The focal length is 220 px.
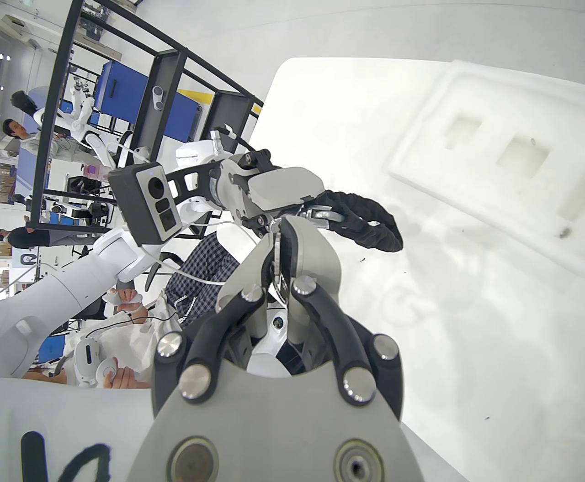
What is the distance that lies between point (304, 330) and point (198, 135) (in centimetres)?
237.7

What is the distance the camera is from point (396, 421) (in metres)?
0.05

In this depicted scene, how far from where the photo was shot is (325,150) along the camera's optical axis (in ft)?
1.69

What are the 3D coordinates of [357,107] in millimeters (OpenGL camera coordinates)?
(162, 273, -467)

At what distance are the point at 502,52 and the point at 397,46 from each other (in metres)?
0.45

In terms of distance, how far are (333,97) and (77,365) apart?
3.878 feet

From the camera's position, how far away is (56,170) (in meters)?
3.75

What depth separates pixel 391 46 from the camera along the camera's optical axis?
1018 millimetres

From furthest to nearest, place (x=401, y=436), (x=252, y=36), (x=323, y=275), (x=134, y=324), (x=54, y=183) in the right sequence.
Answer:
(x=54, y=183) → (x=252, y=36) → (x=134, y=324) → (x=323, y=275) → (x=401, y=436)

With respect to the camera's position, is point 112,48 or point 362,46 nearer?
point 362,46

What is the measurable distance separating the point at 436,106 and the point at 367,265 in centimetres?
30.4

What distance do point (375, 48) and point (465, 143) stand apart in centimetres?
112.9

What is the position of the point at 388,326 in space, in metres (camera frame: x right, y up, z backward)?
(0.197, -0.179, -0.399)

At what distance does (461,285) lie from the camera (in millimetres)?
334

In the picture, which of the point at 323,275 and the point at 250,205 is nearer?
the point at 323,275

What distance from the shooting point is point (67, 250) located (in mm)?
4020

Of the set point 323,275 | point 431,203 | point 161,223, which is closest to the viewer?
point 323,275

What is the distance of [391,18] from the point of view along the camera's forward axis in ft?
3.35

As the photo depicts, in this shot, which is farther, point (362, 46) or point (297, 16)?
point (297, 16)

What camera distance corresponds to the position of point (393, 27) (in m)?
1.01

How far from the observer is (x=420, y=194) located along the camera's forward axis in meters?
0.38

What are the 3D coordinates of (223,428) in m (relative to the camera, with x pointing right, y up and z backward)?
(-0.014, -0.048, -0.050)

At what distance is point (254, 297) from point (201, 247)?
0.93 m
